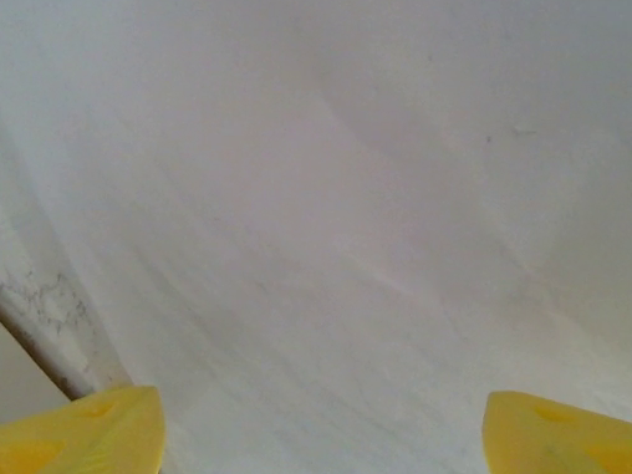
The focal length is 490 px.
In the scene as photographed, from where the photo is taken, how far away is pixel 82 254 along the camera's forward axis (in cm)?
18.7

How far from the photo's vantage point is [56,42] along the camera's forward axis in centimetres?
14.4

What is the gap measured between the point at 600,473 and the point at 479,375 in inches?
2.05

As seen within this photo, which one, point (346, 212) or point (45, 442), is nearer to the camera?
point (45, 442)

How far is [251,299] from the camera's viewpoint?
14.5 cm

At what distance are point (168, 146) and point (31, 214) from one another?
0.308 ft

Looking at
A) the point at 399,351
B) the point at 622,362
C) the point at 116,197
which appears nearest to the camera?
the point at 622,362

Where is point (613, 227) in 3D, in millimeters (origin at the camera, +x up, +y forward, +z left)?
(2, 86, -53)

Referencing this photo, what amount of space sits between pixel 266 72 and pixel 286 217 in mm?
36

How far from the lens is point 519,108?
3.37 inches

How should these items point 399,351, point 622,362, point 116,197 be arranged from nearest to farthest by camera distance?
point 622,362 → point 399,351 → point 116,197

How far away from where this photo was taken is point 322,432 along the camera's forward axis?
0.507 feet

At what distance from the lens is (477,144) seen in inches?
3.63

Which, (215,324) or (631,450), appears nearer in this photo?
(631,450)

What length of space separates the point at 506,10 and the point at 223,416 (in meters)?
0.16

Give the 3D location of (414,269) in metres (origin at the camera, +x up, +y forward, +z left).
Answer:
(-0.007, 0.111, -0.022)

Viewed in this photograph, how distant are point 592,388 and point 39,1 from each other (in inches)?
6.89

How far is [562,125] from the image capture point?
0.08m

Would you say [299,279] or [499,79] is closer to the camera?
[499,79]

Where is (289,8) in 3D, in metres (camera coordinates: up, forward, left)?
(0.048, 0.101, 0.006)

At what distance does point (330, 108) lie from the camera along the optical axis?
10.5 cm

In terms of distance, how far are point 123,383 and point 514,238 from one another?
0.18 m

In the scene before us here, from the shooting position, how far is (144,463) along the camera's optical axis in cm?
8.8
